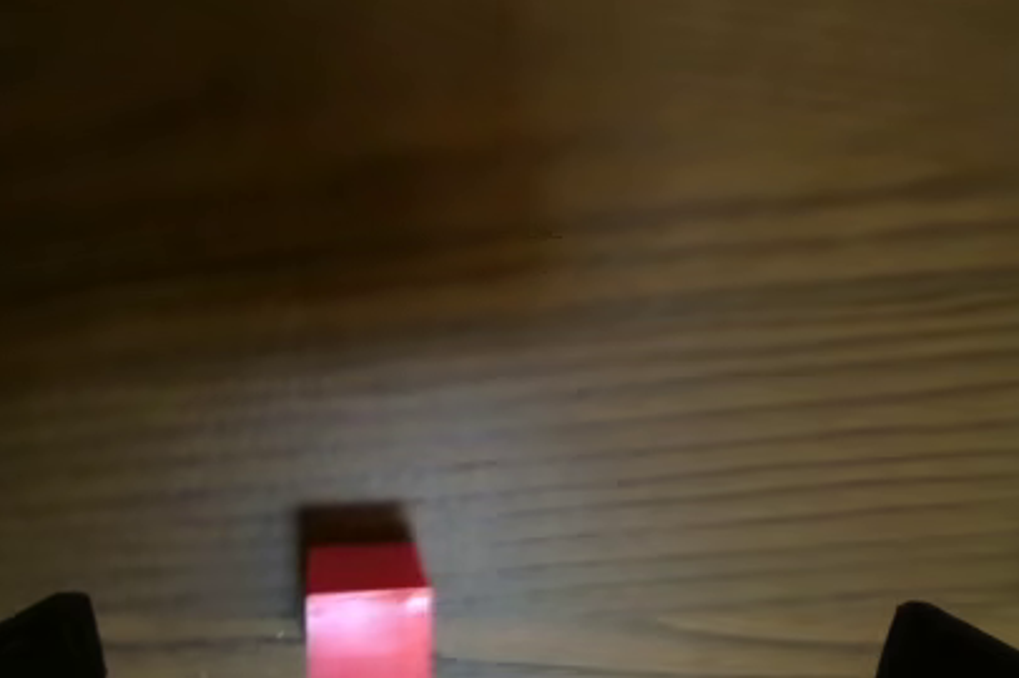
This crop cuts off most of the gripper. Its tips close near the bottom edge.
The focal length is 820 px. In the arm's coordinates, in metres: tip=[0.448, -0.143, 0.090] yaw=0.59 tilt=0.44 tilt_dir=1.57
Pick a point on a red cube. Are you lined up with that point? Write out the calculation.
Red cube: pixel (365, 576)
Spot straight below the gripper: (401, 457)
Gap right in the picture ≈ -0.010 m
Gap up in the picture ≈ -0.022 m
Picture right, in the arm's axes = (cos(yaw), sin(yaw)) = (cos(0.59), sin(0.59)) = (0.831, 0.556)
Picture up, in the arm's axes = (-sin(yaw), cos(yaw)) = (-0.556, 0.831)
Move = gap right × picture right + gap up × picture up = -0.010 × (0.831, 0.556) + (-0.022) × (-0.556, 0.831) = (0.004, -0.024) m
Goal = tip + move = (0.448, -0.143) + (0.004, -0.024) = (0.452, -0.167) m
Length of the move = √(0.004² + (-0.024)²) = 0.024 m
Lined up (within 0.02 m)? 0.024 ≥ 0.02, so no
